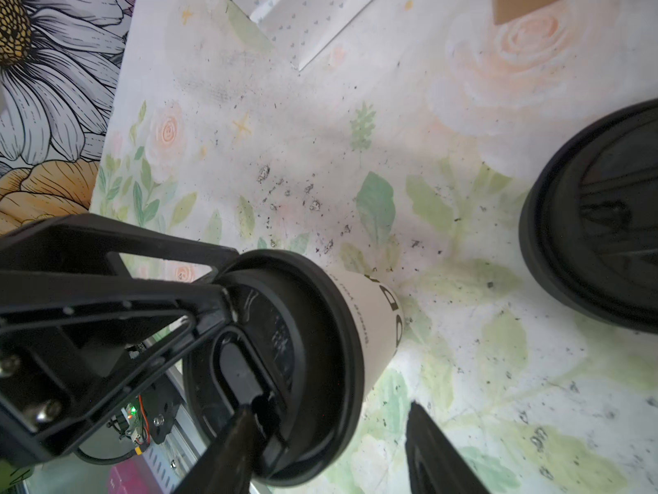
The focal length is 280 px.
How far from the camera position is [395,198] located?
0.204 meters

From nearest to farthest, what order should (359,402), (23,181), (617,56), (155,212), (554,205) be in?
(359,402), (554,205), (617,56), (155,212), (23,181)

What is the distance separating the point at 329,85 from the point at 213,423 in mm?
240

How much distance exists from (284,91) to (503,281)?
0.780 feet

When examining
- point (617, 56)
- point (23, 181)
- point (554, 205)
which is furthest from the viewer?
point (23, 181)

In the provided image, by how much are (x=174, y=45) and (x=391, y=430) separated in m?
0.474

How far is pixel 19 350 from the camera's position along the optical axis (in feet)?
0.288

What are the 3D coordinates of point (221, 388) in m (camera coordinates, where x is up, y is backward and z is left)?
(-0.052, -0.106, 0.042)

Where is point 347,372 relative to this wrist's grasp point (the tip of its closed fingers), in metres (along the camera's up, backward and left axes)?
(0.015, -0.002, -0.007)

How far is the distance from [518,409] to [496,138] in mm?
152

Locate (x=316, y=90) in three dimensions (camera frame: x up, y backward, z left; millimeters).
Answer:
(127, -248, 11)

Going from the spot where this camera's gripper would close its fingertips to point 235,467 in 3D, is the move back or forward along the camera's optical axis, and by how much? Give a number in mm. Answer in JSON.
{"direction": "back", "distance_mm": 21}

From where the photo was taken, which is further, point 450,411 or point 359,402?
point 450,411

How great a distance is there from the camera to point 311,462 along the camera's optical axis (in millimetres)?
96

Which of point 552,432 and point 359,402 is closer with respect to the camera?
point 359,402

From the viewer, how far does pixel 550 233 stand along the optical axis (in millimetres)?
122

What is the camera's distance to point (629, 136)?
10.9cm

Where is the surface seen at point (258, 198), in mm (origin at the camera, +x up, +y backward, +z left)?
(44, -277, 70)

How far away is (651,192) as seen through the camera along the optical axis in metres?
0.102

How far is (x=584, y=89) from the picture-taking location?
154 millimetres

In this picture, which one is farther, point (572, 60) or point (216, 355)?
point (572, 60)

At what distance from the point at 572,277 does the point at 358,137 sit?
16.3cm

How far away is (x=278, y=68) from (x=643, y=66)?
0.255m

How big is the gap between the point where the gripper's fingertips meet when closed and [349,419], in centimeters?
0.8

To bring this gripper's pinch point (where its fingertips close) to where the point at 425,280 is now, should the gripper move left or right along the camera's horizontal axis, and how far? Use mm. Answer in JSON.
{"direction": "right", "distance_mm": 67}

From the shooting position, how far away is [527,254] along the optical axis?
0.154 meters

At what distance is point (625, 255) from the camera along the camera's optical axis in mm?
102
